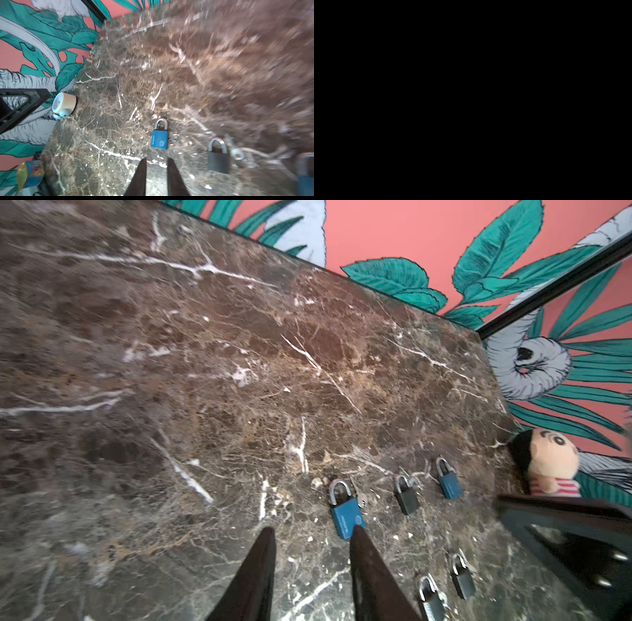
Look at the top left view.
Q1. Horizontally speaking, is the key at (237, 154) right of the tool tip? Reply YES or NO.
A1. YES

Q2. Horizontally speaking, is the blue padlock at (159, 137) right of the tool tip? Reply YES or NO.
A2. YES

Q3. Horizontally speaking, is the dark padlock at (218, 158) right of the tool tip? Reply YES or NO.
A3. YES

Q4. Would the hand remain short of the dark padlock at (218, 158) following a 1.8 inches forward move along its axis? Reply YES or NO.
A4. YES

